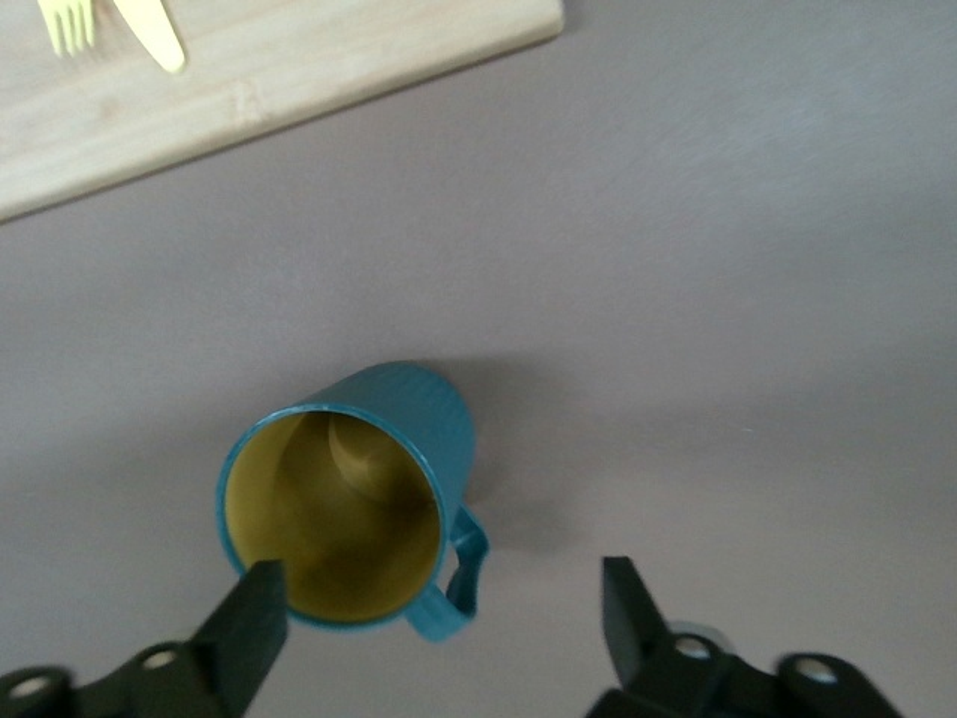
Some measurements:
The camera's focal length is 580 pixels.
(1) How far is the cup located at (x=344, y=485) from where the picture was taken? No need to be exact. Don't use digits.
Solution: ten inches
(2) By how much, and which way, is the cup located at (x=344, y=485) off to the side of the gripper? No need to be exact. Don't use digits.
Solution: left by two inches
